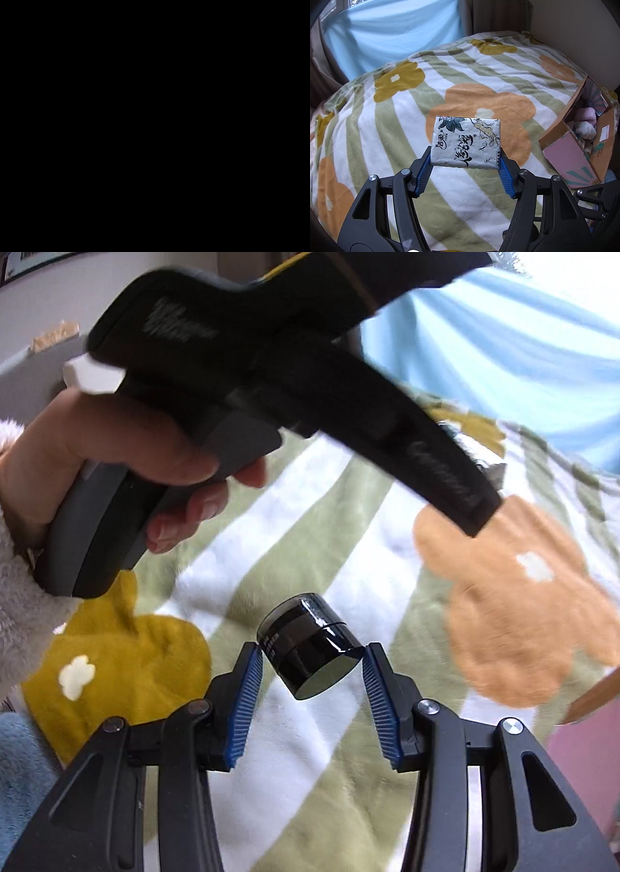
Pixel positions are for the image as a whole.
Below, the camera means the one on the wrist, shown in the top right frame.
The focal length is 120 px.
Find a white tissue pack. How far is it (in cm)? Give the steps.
Location: (466, 141)
Endpoints: (431, 140), (500, 145)
Size in the image = √((500 - 431)² + (145 - 140)²) = 69 px
Physical size ≈ 6.1 cm
Distance = focal length · physical size / size in the image = 120 · 6.1 / 69 = 10.6 cm
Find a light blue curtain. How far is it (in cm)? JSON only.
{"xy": [391, 32], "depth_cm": 58.1}
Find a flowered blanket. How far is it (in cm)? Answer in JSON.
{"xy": [391, 124], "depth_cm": 27.7}
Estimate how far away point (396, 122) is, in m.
0.284
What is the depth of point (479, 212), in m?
0.174
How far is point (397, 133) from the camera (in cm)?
26.6
